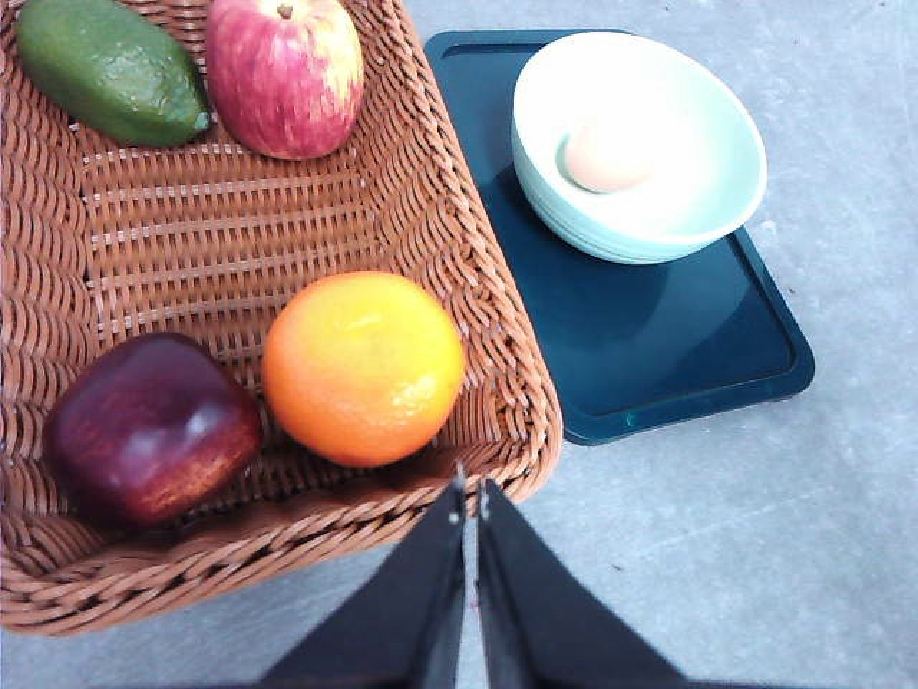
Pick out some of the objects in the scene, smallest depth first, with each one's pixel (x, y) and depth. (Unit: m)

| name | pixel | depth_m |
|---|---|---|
| dark red apple | [155, 425] | 0.205 |
| orange fruit | [360, 369] | 0.227 |
| green avocado | [121, 75] | 0.275 |
| red apple | [286, 78] | 0.278 |
| brown wicker basket | [103, 243] | 0.288 |
| dark blue tray | [627, 349] | 0.343 |
| white bowl | [710, 177] | 0.371 |
| egg | [613, 150] | 0.388 |

